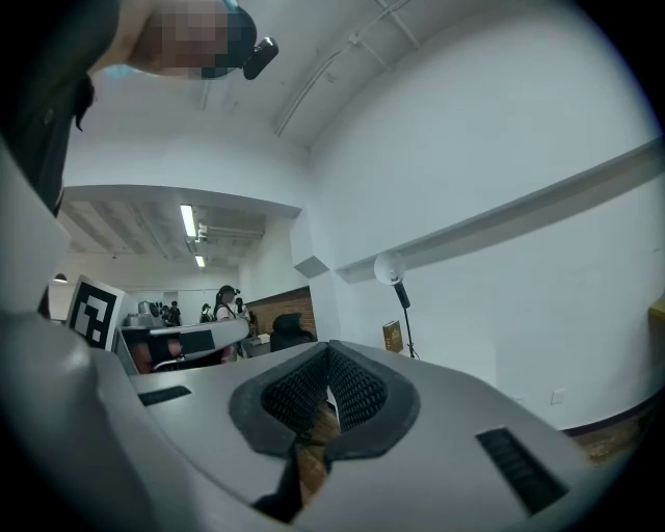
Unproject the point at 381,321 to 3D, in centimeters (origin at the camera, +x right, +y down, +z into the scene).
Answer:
(41.1, 46.8, 120.8)

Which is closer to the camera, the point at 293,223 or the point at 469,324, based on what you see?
the point at 469,324

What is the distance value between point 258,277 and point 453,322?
3.781 m

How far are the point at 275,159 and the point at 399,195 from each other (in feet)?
4.483

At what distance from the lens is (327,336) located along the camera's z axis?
4.699 ft

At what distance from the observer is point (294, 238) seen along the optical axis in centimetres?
162.4

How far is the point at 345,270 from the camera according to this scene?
4.936ft

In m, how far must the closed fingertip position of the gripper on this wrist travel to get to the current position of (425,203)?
0.985

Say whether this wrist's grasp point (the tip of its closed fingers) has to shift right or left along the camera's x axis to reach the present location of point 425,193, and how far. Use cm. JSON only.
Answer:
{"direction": "right", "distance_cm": 56.3}

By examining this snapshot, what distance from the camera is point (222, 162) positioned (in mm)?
1113

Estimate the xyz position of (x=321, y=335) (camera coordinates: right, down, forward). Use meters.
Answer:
(-0.102, 0.719, 1.512)

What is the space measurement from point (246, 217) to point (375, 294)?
3315mm

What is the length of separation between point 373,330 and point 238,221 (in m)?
3.566

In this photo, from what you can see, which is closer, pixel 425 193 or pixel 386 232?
pixel 425 193

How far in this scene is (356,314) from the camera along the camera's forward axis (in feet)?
4.645

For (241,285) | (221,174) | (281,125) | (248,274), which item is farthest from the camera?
(241,285)

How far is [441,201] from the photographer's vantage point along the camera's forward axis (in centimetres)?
73.4

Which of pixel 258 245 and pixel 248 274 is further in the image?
pixel 248 274

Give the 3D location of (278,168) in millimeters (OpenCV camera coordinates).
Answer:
(-556, -1013, 1462)

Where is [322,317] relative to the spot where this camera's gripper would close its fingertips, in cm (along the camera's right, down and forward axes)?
(-8.1, 47.0, 139.2)

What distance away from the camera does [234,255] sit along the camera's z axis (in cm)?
472.7

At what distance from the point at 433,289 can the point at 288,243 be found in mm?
2002

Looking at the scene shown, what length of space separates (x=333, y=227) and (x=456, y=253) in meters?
1.014

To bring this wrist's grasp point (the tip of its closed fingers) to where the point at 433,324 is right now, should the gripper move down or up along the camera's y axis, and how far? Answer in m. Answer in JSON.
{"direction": "down", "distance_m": 0.348}

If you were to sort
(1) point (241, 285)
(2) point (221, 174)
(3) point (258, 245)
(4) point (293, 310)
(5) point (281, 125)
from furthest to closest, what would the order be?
(1) point (241, 285) > (3) point (258, 245) > (4) point (293, 310) > (5) point (281, 125) > (2) point (221, 174)

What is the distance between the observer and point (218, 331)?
12.8 cm

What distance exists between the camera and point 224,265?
17.371 ft
